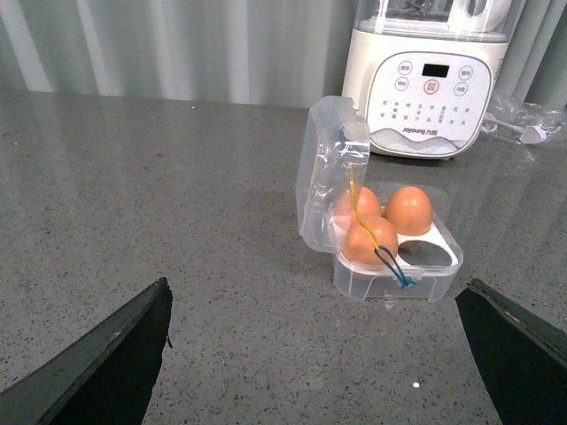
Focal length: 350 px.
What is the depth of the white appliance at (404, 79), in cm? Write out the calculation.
Real span ≈ 19.4 cm
Endpoints: (345, 79), (495, 79)
Span in the image = 495 - 345 = 150 px
Distance = focal length * real span / span in the image = 350 * 19.4 / 150 = 45.3 cm
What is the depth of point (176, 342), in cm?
23.5
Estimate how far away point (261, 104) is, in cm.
74.9
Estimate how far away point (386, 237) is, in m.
0.258
